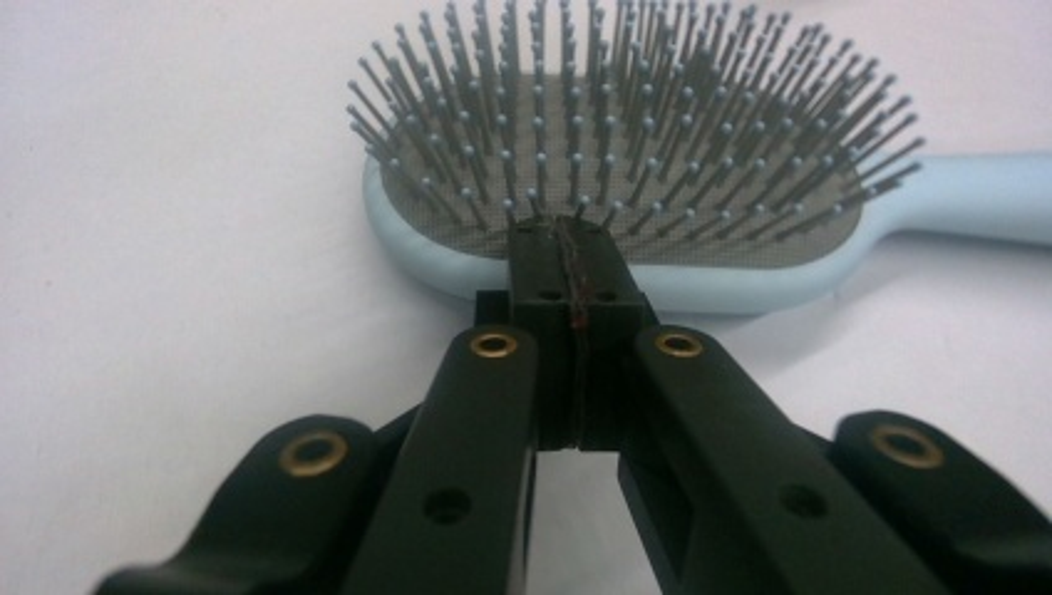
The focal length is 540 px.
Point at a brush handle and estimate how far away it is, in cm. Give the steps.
Location: (981, 194)
Opposite edges: (958, 157), (958, 234)
Span in the image = 234 − 157 = 77 px
Actual span ≈ 1.9 cm
Distance from the camera = focal length × actual span / span in the image = 540 × 1.9 / 77 = 13.3 cm
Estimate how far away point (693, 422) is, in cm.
6.2
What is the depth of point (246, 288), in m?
0.126
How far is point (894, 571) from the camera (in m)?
0.044
